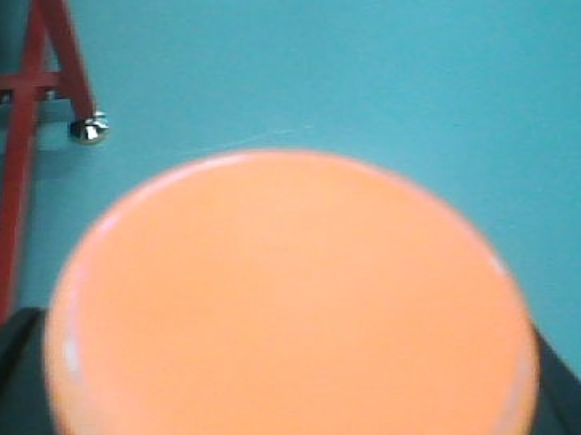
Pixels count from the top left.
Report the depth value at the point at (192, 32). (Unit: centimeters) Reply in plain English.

The point at (192, 32) sits about 169.8 cm away.

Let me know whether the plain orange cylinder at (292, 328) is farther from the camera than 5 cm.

yes

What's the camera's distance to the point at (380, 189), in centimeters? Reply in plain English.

About 10.1 cm.

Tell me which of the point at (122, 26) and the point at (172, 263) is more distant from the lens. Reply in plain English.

I'd go with the point at (122, 26).

